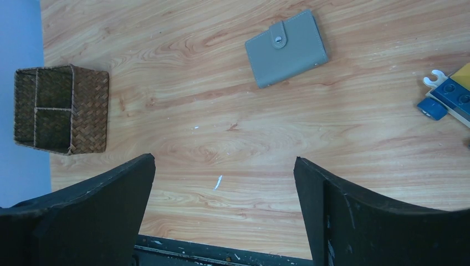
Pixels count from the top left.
Q1. In this photo, which way must the small toy car at column 446, row 100 travel vertically to reach the card holder at column 286, row 52: up or down? Answer in JSON.
A1. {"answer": "up"}

Q2. To get the small toy car at column 446, row 100 over to the card holder at column 286, row 52, would it have to go right or left in the image? Answer in JSON.
A2. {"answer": "left"}

Q3. Will moving the gripper forward by 10 centimeters undershoot the card holder at column 286, row 52 at the fingertips? Answer in JSON.
A3. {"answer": true}

